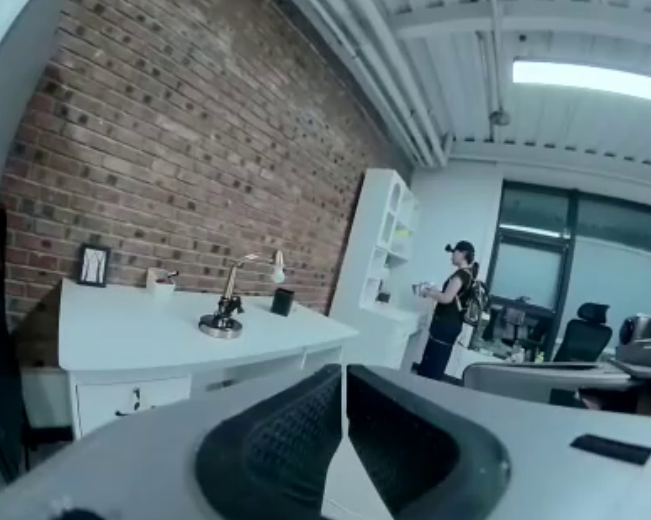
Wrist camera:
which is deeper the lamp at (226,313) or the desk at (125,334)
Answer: the lamp
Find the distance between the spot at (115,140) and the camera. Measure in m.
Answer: approx. 0.76 m
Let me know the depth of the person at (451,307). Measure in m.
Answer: approx. 2.12 m
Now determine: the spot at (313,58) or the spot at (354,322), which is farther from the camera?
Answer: the spot at (354,322)
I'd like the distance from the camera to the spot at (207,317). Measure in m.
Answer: approx. 0.84 m
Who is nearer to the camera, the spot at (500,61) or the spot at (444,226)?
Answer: the spot at (500,61)
